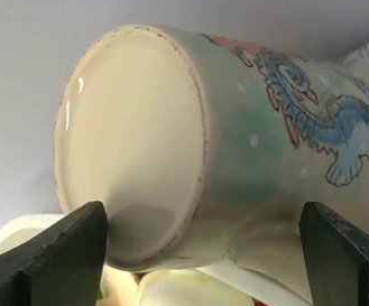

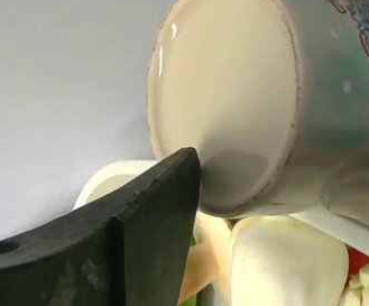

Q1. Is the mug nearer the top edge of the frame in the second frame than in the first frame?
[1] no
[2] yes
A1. 2

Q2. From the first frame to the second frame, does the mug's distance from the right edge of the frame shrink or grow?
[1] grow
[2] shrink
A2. 2

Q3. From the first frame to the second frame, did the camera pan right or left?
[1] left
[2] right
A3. 1

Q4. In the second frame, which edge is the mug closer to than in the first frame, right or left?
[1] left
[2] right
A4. 2

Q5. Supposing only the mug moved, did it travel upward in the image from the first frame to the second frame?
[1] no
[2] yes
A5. 2

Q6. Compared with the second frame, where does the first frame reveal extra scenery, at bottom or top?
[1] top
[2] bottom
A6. 1

